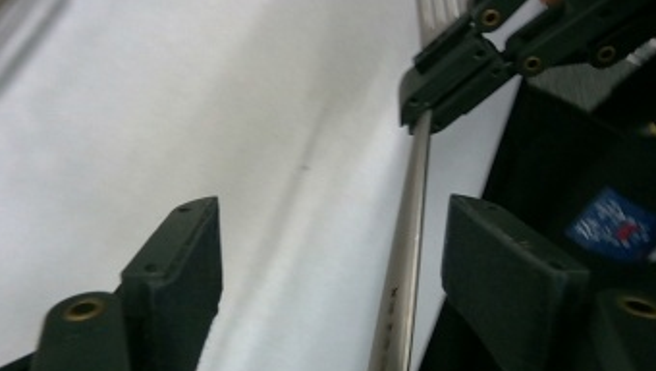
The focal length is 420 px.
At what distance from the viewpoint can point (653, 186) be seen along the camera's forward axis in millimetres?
262

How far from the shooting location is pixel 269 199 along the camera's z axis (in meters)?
0.21

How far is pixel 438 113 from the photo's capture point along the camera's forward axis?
0.534 feet

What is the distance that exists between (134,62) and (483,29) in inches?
6.56

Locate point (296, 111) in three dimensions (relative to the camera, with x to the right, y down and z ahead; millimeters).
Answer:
(-17, -39, 224)

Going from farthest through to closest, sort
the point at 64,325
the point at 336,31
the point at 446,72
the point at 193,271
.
1. the point at 336,31
2. the point at 446,72
3. the point at 193,271
4. the point at 64,325

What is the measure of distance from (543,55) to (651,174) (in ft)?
0.57

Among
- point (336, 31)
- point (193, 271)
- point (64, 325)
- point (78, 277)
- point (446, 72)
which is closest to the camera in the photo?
point (64, 325)

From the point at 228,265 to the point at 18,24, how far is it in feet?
0.54

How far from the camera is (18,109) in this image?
0.19 meters

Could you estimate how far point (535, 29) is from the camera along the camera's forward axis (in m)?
0.15

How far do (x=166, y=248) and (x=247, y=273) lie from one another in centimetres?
12.3

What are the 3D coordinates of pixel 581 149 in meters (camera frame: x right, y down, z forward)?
(0.166, -0.023, 0.285)

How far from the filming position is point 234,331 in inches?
7.41

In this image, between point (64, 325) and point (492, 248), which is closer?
point (64, 325)

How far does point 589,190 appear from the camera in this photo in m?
0.27

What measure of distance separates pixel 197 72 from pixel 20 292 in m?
0.13

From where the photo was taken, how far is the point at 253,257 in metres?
0.20

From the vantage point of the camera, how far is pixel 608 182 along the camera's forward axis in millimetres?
269

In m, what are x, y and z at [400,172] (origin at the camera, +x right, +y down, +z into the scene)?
(0.038, -0.007, 0.228)

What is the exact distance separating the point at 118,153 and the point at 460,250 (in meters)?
0.17

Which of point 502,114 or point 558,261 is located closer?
point 558,261

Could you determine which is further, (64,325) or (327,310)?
(327,310)
